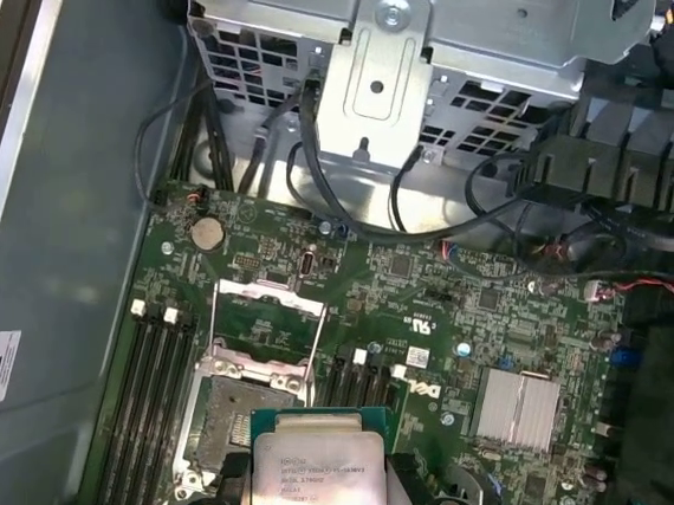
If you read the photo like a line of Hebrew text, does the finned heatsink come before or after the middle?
before
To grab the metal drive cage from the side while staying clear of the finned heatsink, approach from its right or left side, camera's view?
left
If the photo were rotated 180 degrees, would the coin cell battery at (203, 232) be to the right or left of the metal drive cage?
right
